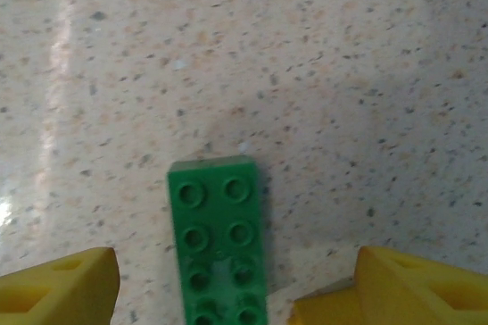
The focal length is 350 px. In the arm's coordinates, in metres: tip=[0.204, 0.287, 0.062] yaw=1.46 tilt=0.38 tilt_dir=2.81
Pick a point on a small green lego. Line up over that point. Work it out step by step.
Small green lego: pixel (214, 193)
Where the gripper would land: (227, 224)
Offset right in the image ≈ -0.004 m
Offset up in the image ≈ 0.011 m
Image right, in the arm's axes = (cos(yaw), sin(yaw)) = (cos(1.46), sin(1.46)) = (0.111, 0.994)
Image up, in the arm's axes = (-sin(yaw), cos(yaw)) = (-0.994, 0.111)
Move = offset right × image right + offset up × image up = -0.004 × (0.111, 0.994) + 0.011 × (-0.994, 0.111) = (-0.011, -0.003) m
Goal = tip + move = (0.204, 0.287) + (-0.011, -0.003) = (0.193, 0.284) m
Length of the move = √((-0.011)² + (-0.003)²) = 0.011 m
Lined up before the move (within 0.02 m)? 0.011 < 0.02, so yes
